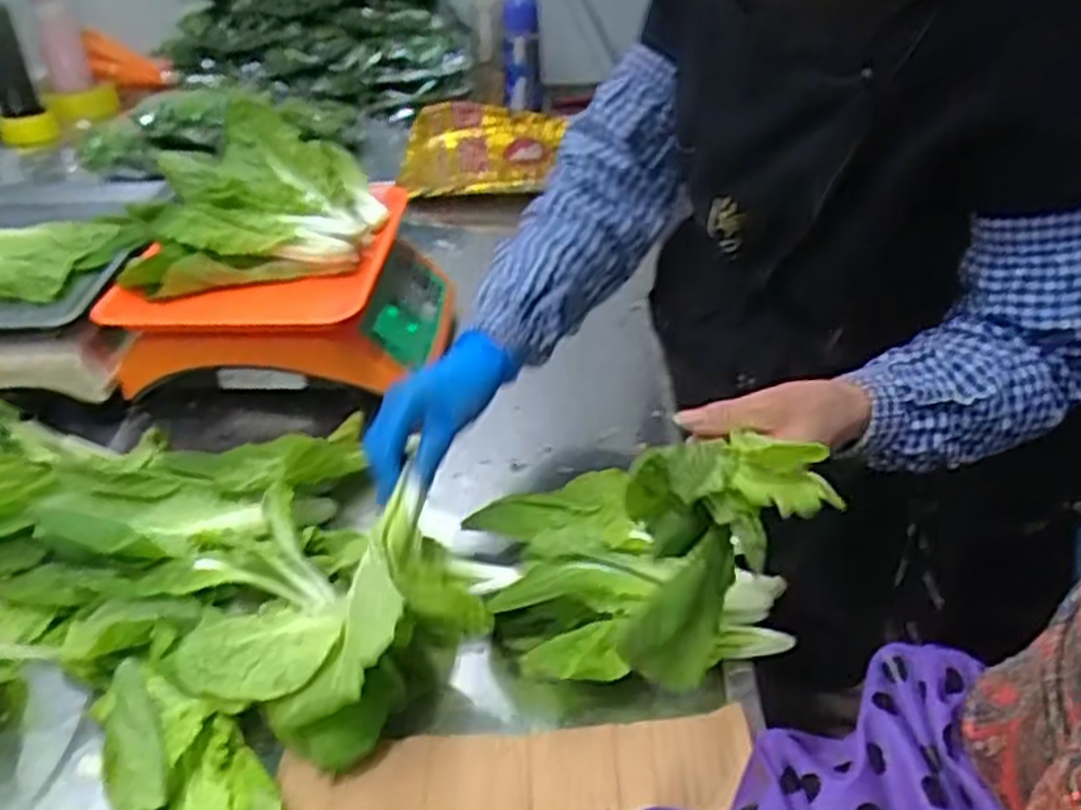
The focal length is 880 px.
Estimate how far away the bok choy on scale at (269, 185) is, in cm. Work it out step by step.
Endpoints: (144, 210), (387, 210)
Actual span ≈ 23.0 cm
Span in pixels = 387 - 144 = 243 px
Distance = focal length × actual span / span in pixels = 880 × 23.0 / 243 = 83.3 cm
